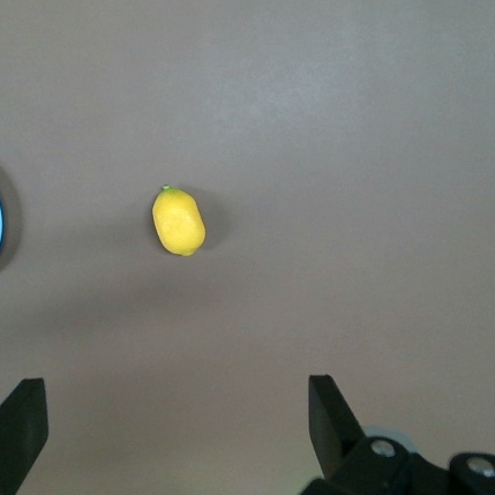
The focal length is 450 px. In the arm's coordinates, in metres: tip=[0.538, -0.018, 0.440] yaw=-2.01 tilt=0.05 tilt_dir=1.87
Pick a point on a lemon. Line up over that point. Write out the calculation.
Lemon: pixel (178, 223)
Where the gripper would land: (210, 214)
Offset right in the image ≈ -0.037 m
Offset up in the image ≈ -0.002 m
Image right, in the arm's axes = (cos(yaw), sin(yaw)) = (cos(-2.01), sin(-2.01)) = (-0.425, -0.905)
Image up, in the arm's axes = (-sin(yaw), cos(yaw)) = (0.905, -0.425)
Move = offset right · image right + offset up · image up = -0.037 · (-0.425, -0.905) + (-0.002) · (0.905, -0.425) = (0.014, 0.034) m
Goal = tip + move = (0.538, -0.018) + (0.014, 0.034) = (0.552, 0.016) m
Distance to move = √(0.014² + 0.034²) = 0.037 m
Already lined up (within 0.02 m)? 0.037 ≥ 0.02, so no
